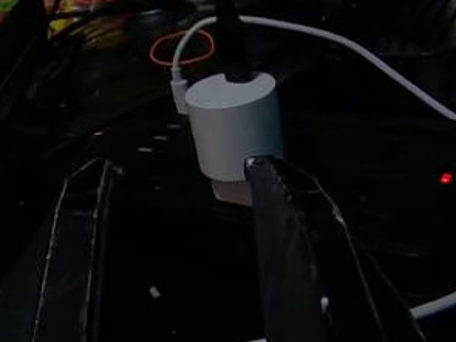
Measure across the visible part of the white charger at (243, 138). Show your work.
Physical size ≈ 3.0 cm
Edge pixels: (195, 144), (280, 134)
Size in pixels = sqrt((280 - 195)^2 + (144 - 134)^2) = 86 px
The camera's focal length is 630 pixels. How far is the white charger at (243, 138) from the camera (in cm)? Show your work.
Distance from the camera = focal length * physical size / size in pixels = 630 * 3.0 / 86 = 22.0 cm
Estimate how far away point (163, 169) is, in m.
0.286
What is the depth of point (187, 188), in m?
0.265
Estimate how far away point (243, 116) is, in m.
0.216
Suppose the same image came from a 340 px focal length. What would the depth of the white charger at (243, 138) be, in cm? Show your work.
Distance from the camera = focal length * physical size / size in pixels = 340 * 3.0 / 86 = 11.9 cm
